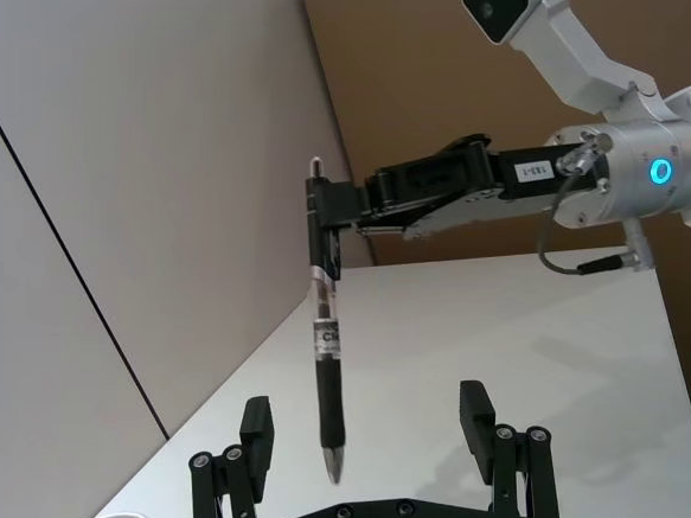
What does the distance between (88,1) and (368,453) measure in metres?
0.54

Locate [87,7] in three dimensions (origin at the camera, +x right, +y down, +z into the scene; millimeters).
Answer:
(-272, -265, 484)

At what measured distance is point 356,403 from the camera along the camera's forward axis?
0.51m

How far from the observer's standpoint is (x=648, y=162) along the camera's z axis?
0.802ft

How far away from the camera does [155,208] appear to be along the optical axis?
1.784 ft

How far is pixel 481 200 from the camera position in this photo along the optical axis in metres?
0.22

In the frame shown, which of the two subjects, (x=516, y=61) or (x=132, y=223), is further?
(x=516, y=61)

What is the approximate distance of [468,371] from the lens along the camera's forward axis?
519mm

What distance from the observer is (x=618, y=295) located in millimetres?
606

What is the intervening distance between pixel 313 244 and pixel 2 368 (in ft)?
1.14

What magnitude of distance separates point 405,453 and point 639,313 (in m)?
0.34

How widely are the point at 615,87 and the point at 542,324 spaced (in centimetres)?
36.9

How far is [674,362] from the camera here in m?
0.46

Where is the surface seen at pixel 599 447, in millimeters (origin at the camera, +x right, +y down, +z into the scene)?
(210, 156, 386)

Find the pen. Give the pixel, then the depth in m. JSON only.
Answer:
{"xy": [326, 358], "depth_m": 0.206}

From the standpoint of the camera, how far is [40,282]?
0.43m

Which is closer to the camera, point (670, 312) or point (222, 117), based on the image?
point (222, 117)

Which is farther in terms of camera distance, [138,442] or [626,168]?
[138,442]
